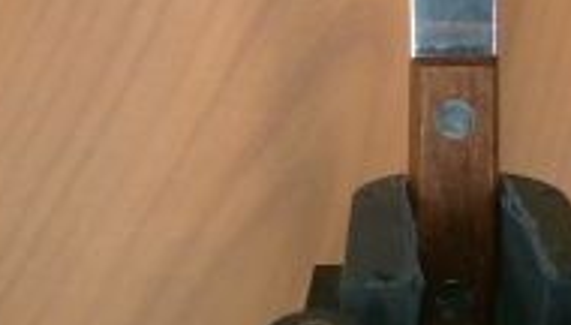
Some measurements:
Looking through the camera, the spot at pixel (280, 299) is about 14.8 cm away.
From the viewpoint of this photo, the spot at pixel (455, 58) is 8.8 cm away.
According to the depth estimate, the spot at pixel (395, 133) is 14.7 cm from the camera.
